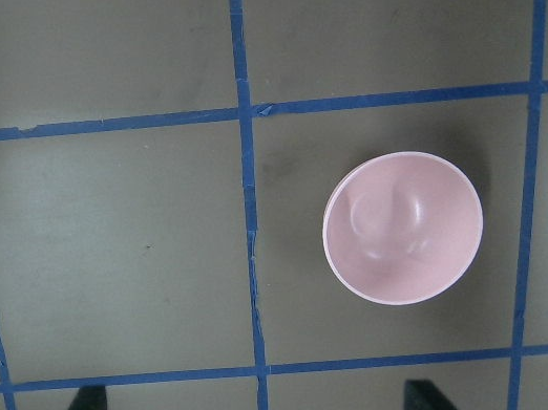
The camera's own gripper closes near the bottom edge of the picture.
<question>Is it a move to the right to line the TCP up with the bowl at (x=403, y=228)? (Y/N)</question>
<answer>Y</answer>
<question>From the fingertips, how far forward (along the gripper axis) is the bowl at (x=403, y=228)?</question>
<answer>Around 0.258 meters forward.</answer>
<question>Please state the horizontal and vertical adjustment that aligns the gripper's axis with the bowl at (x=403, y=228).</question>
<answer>Shift 0.144 meters right and 0.023 meters up.</answer>
